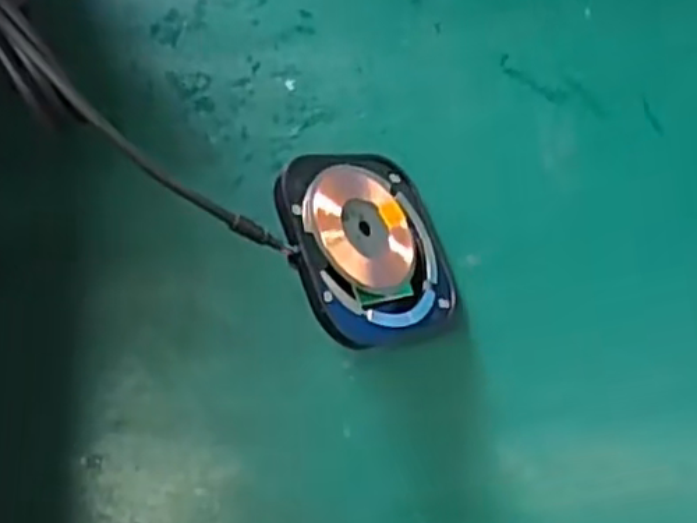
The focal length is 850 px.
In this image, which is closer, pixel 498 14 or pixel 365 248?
pixel 365 248

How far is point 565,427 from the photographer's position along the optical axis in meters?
0.278

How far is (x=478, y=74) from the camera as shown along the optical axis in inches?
11.63

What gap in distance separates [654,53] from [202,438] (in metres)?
0.201

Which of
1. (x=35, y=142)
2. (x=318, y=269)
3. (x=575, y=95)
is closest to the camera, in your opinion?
(x=318, y=269)

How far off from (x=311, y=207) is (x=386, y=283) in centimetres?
3.4

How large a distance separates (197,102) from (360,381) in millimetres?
111

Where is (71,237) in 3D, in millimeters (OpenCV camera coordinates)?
(-89, -8, 274)

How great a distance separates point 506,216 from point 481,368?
51 mm

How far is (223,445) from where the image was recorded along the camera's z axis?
27.4 centimetres

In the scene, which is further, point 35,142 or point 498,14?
point 498,14

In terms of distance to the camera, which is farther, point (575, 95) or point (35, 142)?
point (575, 95)

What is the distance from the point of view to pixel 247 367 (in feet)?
0.910

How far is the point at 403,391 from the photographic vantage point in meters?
0.278

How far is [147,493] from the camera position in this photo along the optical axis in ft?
0.884

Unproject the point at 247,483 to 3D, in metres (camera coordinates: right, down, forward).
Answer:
(-0.032, 0.070, 0.272)

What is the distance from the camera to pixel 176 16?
30.1 cm

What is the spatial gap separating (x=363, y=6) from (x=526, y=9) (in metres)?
0.058

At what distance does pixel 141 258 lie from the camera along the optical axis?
10.91 inches

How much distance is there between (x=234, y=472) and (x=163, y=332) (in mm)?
50

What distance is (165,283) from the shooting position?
0.278 metres

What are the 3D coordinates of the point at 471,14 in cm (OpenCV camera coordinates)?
(4.3, -8.7, 29.9)

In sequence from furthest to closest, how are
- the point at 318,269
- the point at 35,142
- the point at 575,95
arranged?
1. the point at 575,95
2. the point at 35,142
3. the point at 318,269
